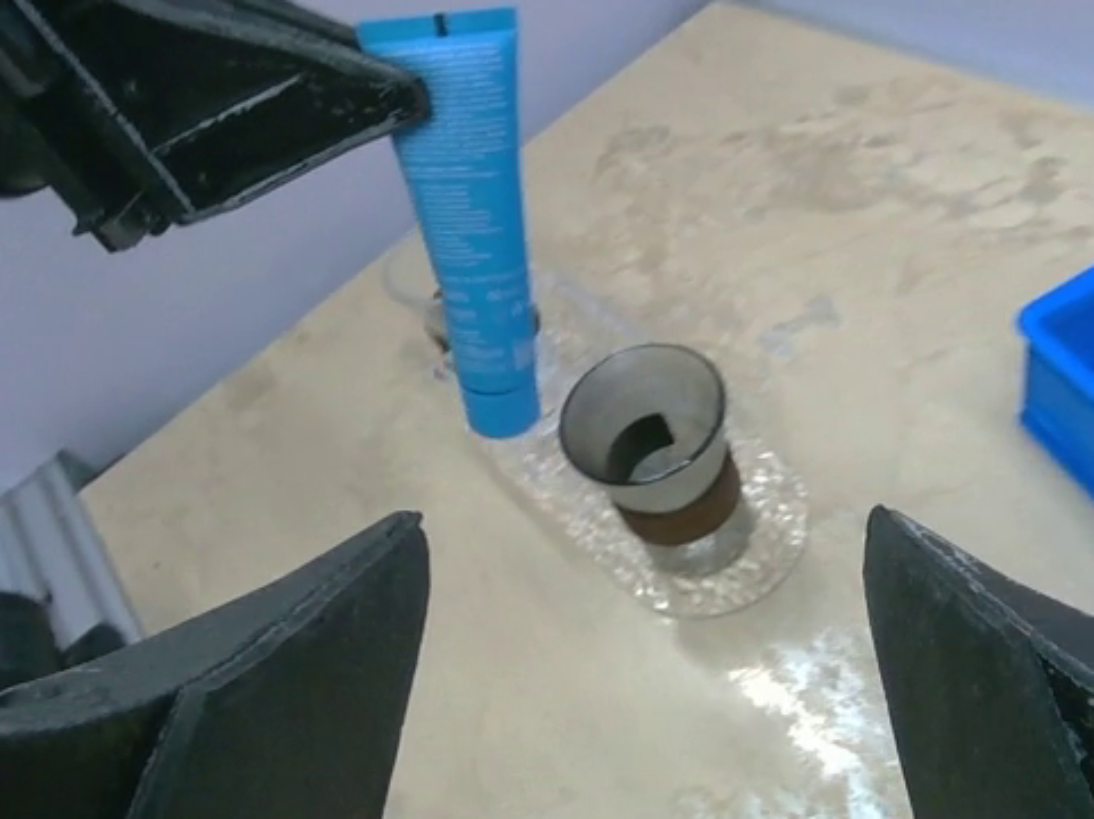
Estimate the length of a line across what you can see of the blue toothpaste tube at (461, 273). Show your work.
Physical size ≈ 13.8 cm
Edges: (436, 14), (477, 432)
Size in the image = √((477 − 436)² + (432 − 14)²) = 420 px
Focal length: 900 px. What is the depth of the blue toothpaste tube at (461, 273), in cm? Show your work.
Distance = focal length × physical size ÷ size in the image = 900 × 13.8 ÷ 420 = 29.6 cm
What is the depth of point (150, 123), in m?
0.249
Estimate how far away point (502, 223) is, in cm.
28.0
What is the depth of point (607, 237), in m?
0.682
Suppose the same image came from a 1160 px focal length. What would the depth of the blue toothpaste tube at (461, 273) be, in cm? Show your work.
Distance = focal length × physical size ÷ size in the image = 1160 × 13.8 ÷ 420 = 38.1 cm
